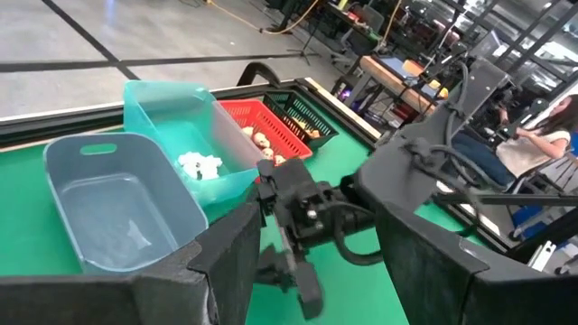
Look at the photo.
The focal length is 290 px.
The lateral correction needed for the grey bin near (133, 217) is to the left.
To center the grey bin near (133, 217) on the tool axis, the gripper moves 18.1 cm left and 10.4 cm down.
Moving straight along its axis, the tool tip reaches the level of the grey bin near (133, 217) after 17.8 cm.
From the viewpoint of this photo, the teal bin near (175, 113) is 44.0 cm away.
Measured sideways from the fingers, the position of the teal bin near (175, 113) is 18.7 cm left.
